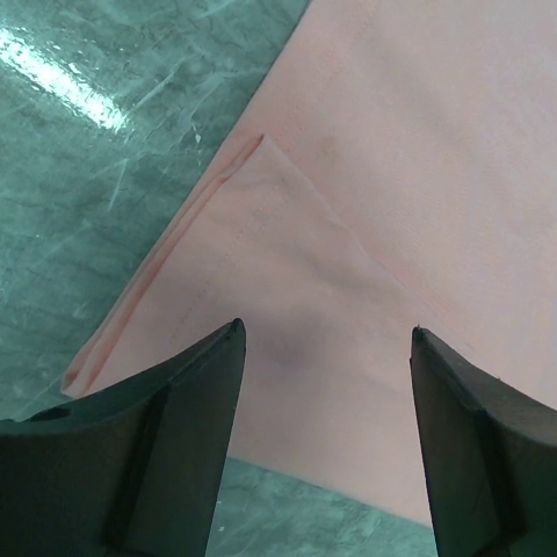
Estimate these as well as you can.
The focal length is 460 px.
Sideways move to line up with the pink cloth at (469, 173), please.
Answer:
74 mm to the right
How far in front of the end effector tip, along its axis, is the pink cloth at (469, 173)?
Answer:
approx. 129 mm
